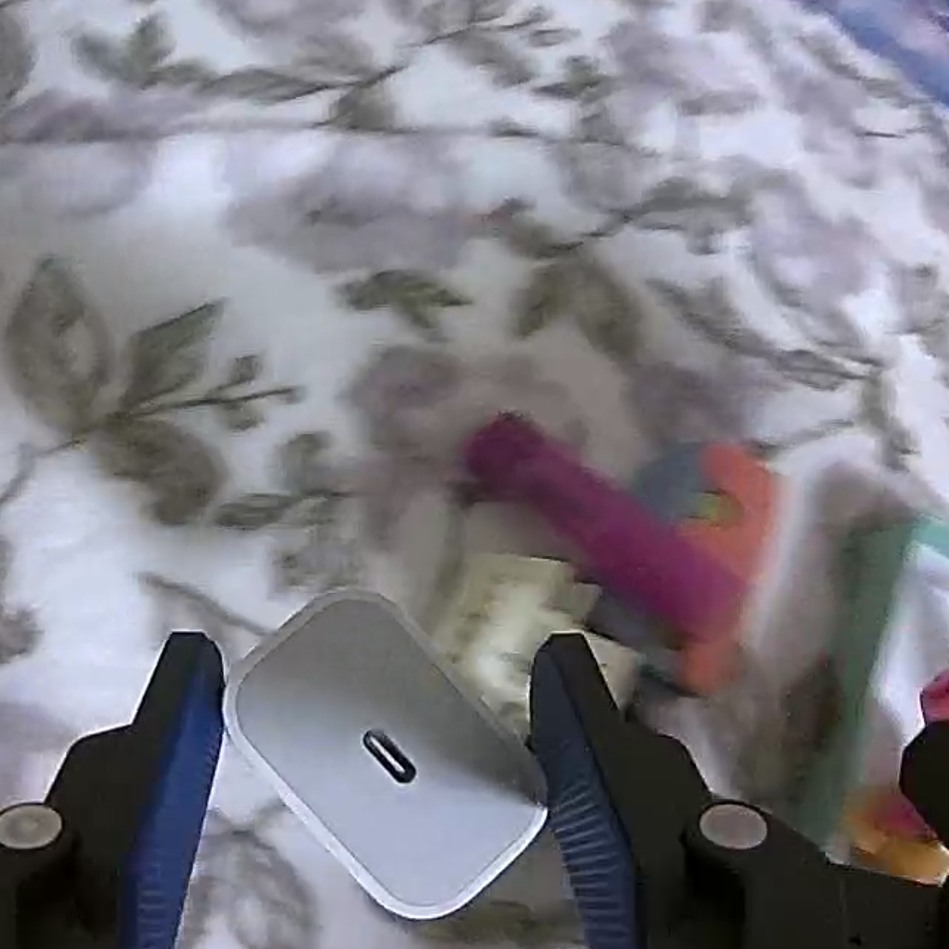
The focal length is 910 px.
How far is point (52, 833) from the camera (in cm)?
7.3
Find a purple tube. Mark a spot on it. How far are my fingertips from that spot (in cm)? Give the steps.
Where the fingertips would meet: pixel (366, 663), depth ~ 13.1 cm
Purple tube: pixel (630, 555), depth ~ 21.7 cm
Ahead = object depth - fingertip depth = 21.7 - 13.1 = 8.6 cm
Right of the fingertips ~ 6.5 cm
Down from the fingertips ~ -0.3 cm
Straight-line distance = sqrt(ahead**2 + right**2 + down**2) = sqrt(8.6**2 + 6.5**2 + (-0.3)**2) = 10.8 cm
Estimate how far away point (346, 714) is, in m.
0.115
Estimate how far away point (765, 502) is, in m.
0.237
